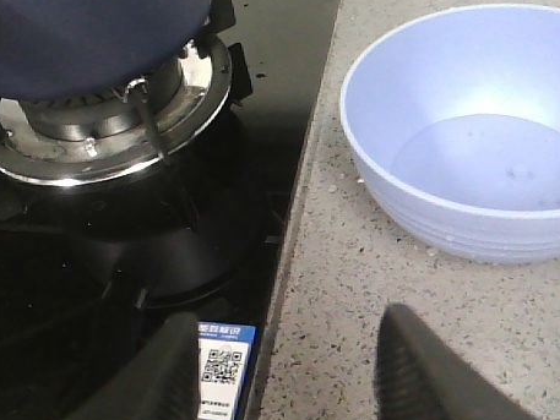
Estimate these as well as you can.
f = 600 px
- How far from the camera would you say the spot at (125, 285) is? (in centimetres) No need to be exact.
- It's roughly 32 centimetres from the lens.
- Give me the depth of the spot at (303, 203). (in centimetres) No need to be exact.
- About 34 centimetres.
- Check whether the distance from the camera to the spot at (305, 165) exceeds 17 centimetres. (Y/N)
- Y
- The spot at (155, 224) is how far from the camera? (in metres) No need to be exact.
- Estimated at 0.34 metres.
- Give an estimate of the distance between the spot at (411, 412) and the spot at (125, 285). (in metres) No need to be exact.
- That's roughly 0.25 metres.
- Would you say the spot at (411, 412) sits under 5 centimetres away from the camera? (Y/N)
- N
